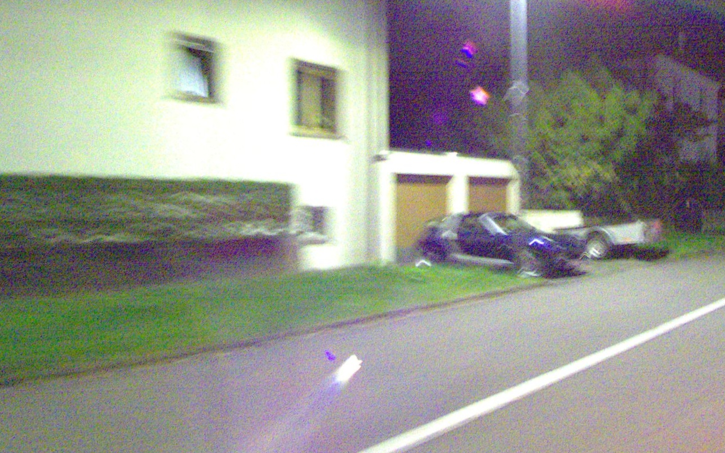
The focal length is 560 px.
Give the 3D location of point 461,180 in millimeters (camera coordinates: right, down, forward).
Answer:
(2574, -1149, 14263)

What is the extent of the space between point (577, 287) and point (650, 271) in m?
2.86

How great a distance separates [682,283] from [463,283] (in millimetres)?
3975

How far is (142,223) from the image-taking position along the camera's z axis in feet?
25.9

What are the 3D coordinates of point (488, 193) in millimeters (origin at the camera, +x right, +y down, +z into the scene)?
(3567, -892, 15546)

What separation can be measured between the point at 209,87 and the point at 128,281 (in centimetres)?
395

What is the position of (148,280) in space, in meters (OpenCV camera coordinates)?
(-2.75, 0.66, 7.46)

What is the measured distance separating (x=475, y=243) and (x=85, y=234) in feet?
21.7

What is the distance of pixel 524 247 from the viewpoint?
32.2 feet

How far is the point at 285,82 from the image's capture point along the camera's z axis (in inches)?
419

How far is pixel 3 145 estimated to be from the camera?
25.4ft

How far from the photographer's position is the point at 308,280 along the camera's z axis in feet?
25.9

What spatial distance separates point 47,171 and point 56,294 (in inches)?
84.7

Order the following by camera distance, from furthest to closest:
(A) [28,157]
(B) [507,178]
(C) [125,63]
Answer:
(B) [507,178]
(C) [125,63]
(A) [28,157]

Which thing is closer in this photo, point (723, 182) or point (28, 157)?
point (28, 157)

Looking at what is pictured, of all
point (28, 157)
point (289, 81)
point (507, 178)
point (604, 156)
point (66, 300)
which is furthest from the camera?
point (507, 178)

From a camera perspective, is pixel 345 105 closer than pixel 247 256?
No

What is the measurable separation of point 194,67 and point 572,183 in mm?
9896

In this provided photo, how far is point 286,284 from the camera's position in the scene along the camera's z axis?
24.2 feet

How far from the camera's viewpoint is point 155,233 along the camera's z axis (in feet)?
26.0

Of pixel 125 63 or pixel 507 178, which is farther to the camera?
pixel 507 178

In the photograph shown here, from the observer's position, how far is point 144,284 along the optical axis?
7.44m

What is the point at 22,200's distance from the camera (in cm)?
663
